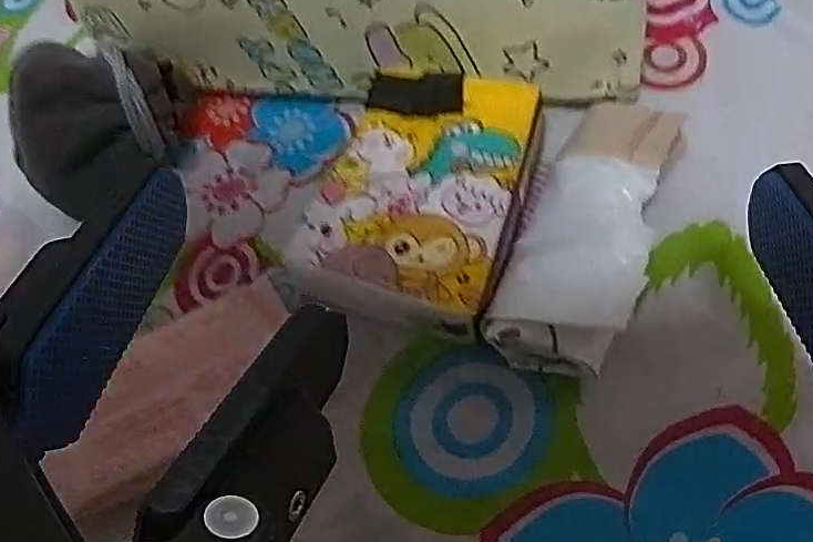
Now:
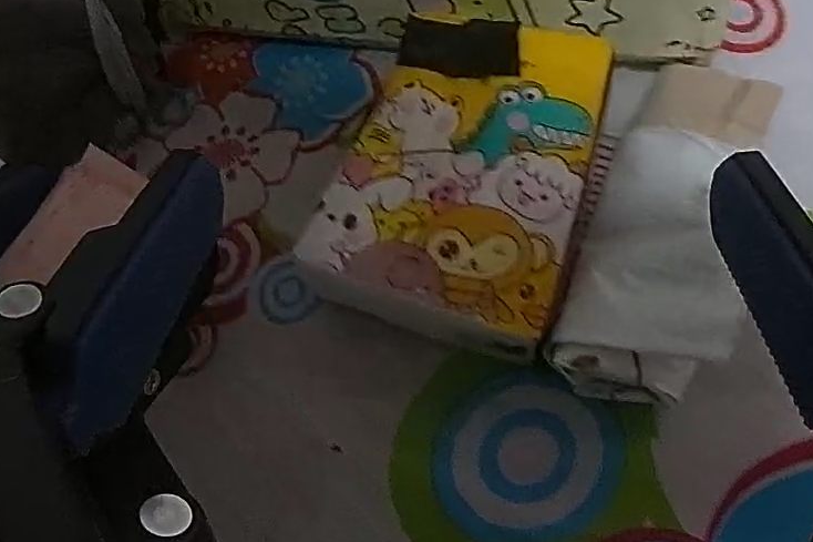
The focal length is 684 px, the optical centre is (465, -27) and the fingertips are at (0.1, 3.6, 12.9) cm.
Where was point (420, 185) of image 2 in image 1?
[381, 201]
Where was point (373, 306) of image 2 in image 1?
[347, 301]
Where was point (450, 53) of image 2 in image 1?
[407, 100]
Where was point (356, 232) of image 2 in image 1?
[330, 237]
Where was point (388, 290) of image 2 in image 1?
[354, 281]
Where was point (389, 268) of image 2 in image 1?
[355, 264]
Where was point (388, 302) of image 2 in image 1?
[355, 292]
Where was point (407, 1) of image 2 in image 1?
[373, 59]
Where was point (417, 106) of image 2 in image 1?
[380, 142]
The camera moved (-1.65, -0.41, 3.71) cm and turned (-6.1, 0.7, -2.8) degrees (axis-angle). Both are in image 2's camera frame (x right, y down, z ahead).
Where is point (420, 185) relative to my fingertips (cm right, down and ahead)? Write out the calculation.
Match in image 1: (381, 201)
Lens distortion: small
Corrected for the turn = (381, 201) rotated by (6.1, -0.7, 2.8) degrees = (366, 119)
Parallax in y = 119 - 185 = -66 px
Pixels from centre = 119 - (-27) = 146 px
Depth = (focal length * move down - pixels from centre * move ahead) / parallax = (684 * (-0.41) - 146 * 3.71) / (-66) = (-280.44 - 541.66) / (-66) = -822.1 / (-66) = 12.5 cm
Right of the camera = (x - centre x) * depth / focal length = (420 - 465) * 12.5 / 684 = -0.8 cm
Down from the camera = (y - centre y) * depth / focal length = (185 - (-27)) * 12.5 / 684 = 3.9 cm
From the fingertips = (right, down, depth) - fingertips = (-0.8, 3.9, 12.5) - (0.1, 3.6, 12.9) = (-0.9, 0.3, -0.4) cm
Between the fingers? yes
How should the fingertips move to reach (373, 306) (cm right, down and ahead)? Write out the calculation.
Match in image 1: (347, 301)
Lens distortion: noticeable, but triangulation still works here
Corrected for the turn = (347, 301) rotated by (6.1, -0.7, 2.8) degrees = (330, 210)
Parallax in y = 210 - 306 = -96 px
Pixels from centre = 210 - (-27) = 237 px
Depth = (focal length * move down - pixels from centre * move ahead) / parallax = (684 * (-0.41) - 237 * 3.71) / (-96) = (-280.44 - 879.27) / (-96) = -1159.71 / (-96) = 12.1 cm
Right of the camera ~ -1.8 cm
Down from the camera ~ 6.5 cm
From the fingertips = (right, down, depth) - fingertips = (-1.8, 6.5, 12.1) - (0.1, 3.6, 12.9) = (-1.9, 2.9, -0.8) cm
Between the fingers? no
